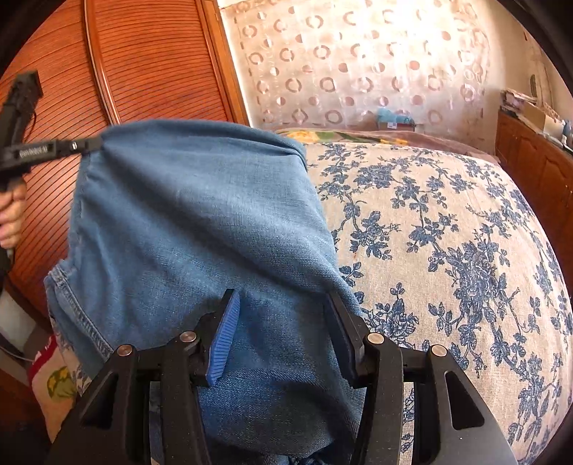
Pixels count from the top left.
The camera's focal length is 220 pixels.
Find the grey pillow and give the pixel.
no grey pillow visible

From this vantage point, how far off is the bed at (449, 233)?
~16.4 centimetres

